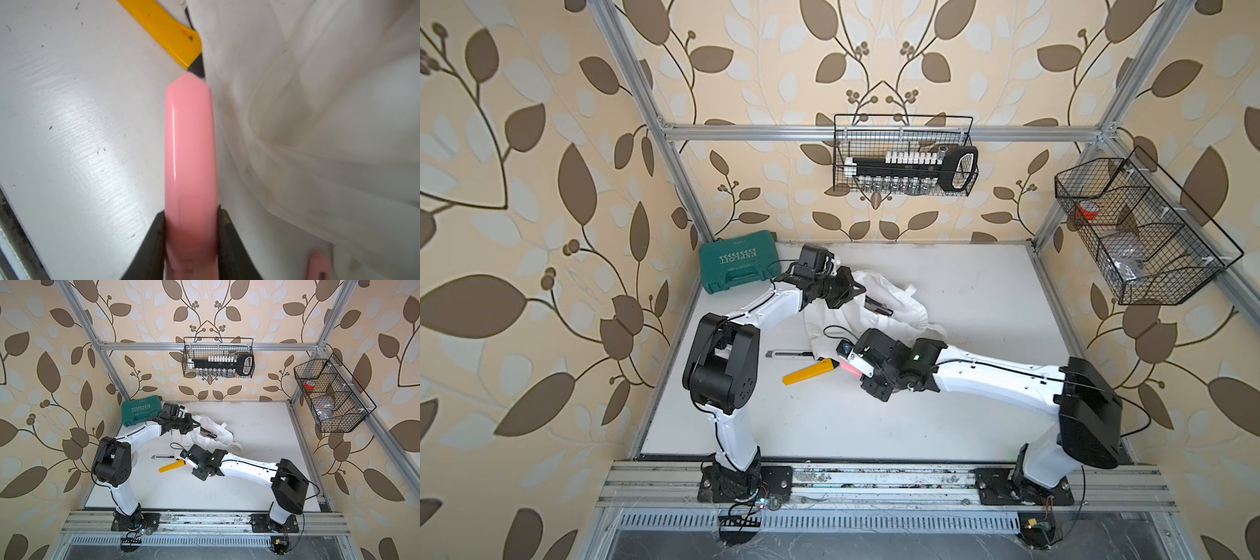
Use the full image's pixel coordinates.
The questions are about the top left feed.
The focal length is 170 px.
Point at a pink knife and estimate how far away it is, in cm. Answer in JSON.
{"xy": [190, 147], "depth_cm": 8.8}
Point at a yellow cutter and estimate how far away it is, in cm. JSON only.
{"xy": [151, 16], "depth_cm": 17.5}
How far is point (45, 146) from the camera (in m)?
0.170
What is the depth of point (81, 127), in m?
0.175
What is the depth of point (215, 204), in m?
0.087
